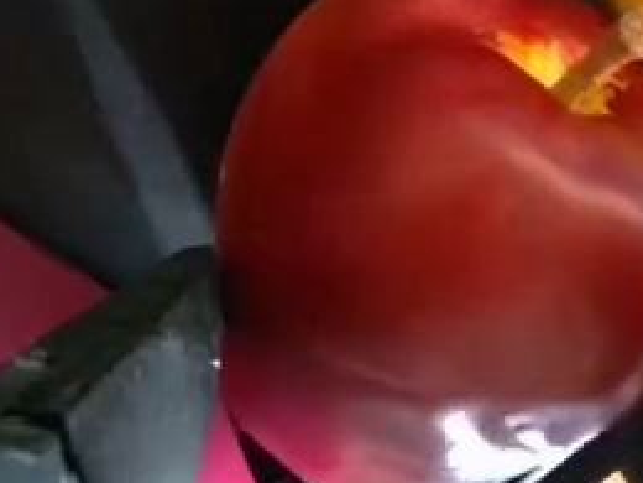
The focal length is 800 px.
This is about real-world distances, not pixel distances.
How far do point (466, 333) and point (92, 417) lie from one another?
0.042 m

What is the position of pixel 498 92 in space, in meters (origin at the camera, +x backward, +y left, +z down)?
(-0.092, -0.021, -0.017)

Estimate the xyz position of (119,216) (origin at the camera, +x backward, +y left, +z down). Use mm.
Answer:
(-158, 36, -5)

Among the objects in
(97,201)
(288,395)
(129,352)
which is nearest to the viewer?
(129,352)

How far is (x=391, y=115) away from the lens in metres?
0.091

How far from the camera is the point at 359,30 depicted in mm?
97

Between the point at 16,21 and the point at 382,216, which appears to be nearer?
the point at 382,216

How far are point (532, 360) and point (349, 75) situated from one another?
4.1cm

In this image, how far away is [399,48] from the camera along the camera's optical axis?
9.5 centimetres

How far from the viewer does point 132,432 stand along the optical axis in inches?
3.14

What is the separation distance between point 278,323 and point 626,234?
4.5cm

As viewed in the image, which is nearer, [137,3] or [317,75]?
[317,75]

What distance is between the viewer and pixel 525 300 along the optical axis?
0.305 ft

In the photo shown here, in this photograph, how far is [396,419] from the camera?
103 mm

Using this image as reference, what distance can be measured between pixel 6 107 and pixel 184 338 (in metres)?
0.067

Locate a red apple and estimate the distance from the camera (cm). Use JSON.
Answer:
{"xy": [466, 226], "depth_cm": 9.1}

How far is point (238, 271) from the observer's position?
0.354 feet

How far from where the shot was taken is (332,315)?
99mm
